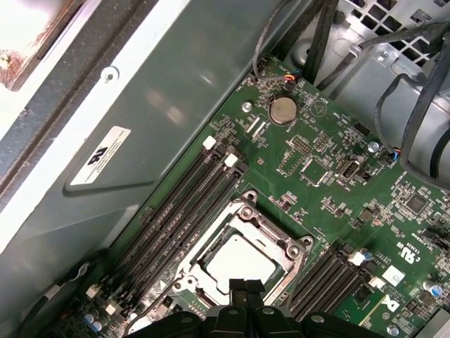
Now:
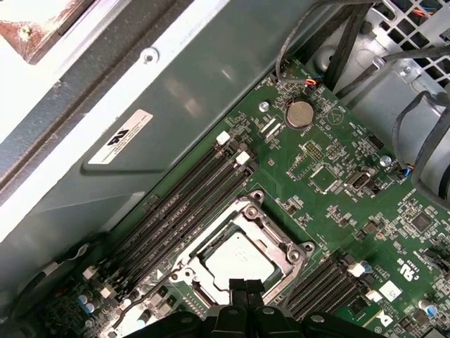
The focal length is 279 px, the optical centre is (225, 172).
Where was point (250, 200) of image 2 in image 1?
[244, 201]
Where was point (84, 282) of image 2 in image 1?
[89, 301]
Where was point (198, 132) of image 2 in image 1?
[184, 139]
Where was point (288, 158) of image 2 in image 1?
[277, 155]
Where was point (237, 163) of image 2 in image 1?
[226, 166]
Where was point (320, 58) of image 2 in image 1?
[298, 53]
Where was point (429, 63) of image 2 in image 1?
[404, 45]
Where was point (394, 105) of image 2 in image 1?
[376, 91]
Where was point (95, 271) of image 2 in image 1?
[99, 289]
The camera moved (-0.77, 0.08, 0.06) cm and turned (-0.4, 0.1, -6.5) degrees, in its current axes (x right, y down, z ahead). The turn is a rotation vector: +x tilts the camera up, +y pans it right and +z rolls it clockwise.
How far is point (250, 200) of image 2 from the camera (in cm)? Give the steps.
Same point in image 1: (244, 201)
Lens distortion: small
With the camera's turn undone = (244, 201) rotated by (0.4, -0.1, 6.5) degrees = (240, 201)
Disparity in x = 240 - 250 = -10 px
Pixels from centre = 240 - 225 = 15 px
Depth = (focal length × move right - pixels from centre × move ahead) / disparity = (279 × (-0.77) - 15 × 0.06) / (-10) = (-214.83 - 0.9) / (-10) = -215.73 / (-10) = 21.6 cm
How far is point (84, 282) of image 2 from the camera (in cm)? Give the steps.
Same point in image 1: (89, 301)
Lens distortion: small
With the camera's turn undone = (89, 301) rotated by (0.4, -0.1, 6.5) degrees = (75, 283)
Disparity in x = 75 - 84 = -9 px, too small to triangulate
Depth by eye ≈ 23.2 cm
